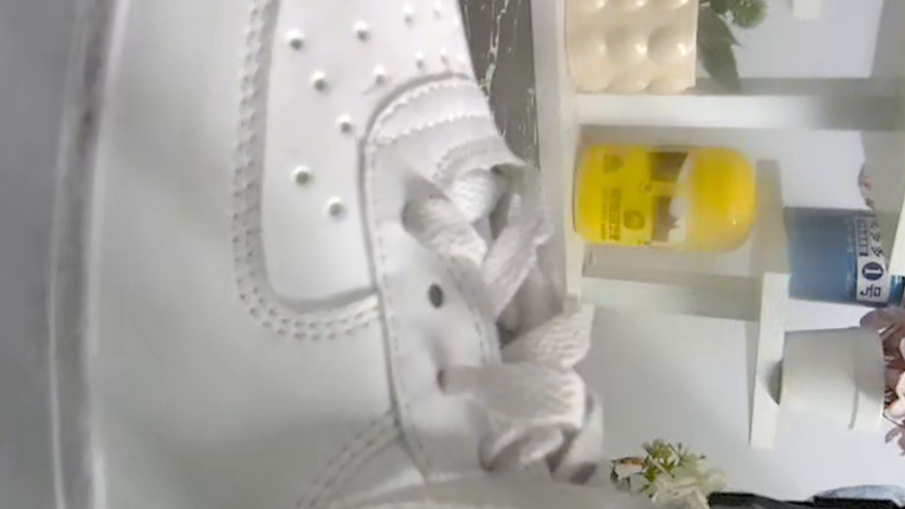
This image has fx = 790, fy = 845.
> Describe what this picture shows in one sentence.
A sideways view shows a white lace-up shoe close to the camera, with white shelves behind it holding a yellow container, a blue container and some plants.
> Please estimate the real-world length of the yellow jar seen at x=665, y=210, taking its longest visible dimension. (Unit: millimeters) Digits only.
124
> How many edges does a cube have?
A cube has twelve edges.
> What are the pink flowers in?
The pink flowers are in a white pot.
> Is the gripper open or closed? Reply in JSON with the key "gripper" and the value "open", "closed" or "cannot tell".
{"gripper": "cannot tell"}
